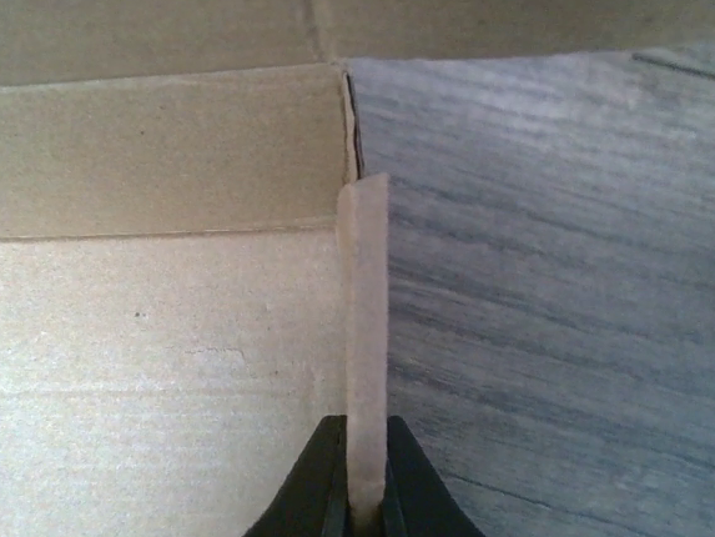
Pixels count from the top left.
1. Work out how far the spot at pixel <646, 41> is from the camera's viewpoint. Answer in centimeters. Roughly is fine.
The camera is 14 centimeters from the spot at pixel <646, 41>.
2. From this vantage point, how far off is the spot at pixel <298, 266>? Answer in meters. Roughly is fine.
Estimated at 0.12 meters.
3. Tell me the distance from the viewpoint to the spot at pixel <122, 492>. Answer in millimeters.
114 millimeters, roughly.
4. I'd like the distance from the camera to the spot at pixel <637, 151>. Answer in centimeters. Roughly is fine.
It's roughly 13 centimeters from the lens.
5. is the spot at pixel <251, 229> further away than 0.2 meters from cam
No.
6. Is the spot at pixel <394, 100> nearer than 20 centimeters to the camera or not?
Yes.
